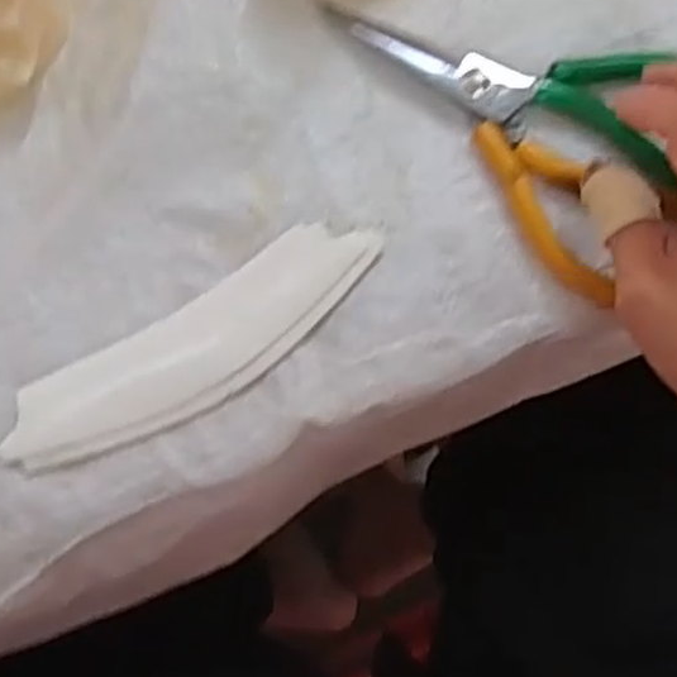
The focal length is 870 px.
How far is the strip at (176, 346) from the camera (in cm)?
33.8
